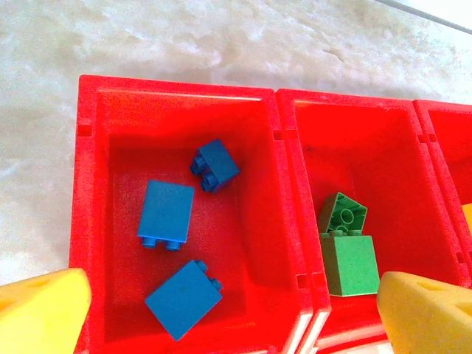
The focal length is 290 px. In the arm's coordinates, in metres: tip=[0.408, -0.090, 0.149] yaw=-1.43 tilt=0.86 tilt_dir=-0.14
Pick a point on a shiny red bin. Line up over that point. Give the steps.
Shiny red bin: pixel (93, 184)
Spot straight below the gripper: (183, 286)
Gap right in the picture ≈ -0.056 m
Gap up in the picture ≈ 0.046 m
Picture right, in the arm's axes = (cos(yaw), sin(yaw)) = (cos(-1.43), sin(-1.43)) = (0.140, -0.990)
Picture up, in the arm's axes = (-sin(yaw), cos(yaw)) = (0.990, 0.140)
Move = gap right · picture right + gap up · picture up = -0.056 · (0.140, -0.990) + 0.046 · (0.990, 0.140) = (0.038, 0.062) m
Target = tip + move = (0.408, -0.090) + (0.038, 0.062) = (0.446, -0.028) m
Distance to move = √(0.038² + 0.062²) = 0.073 m
Already lined up (within 0.02 m)? 0.073 ≥ 0.02, so no
